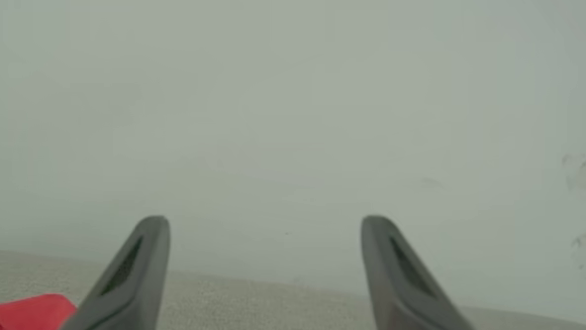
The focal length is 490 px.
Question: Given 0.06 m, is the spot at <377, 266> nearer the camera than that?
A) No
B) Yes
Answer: A

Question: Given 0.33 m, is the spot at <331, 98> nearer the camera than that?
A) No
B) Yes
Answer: A

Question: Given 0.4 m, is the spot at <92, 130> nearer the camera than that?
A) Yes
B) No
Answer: B

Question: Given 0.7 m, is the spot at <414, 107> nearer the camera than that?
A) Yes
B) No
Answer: A

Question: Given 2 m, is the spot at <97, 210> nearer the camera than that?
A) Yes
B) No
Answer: A

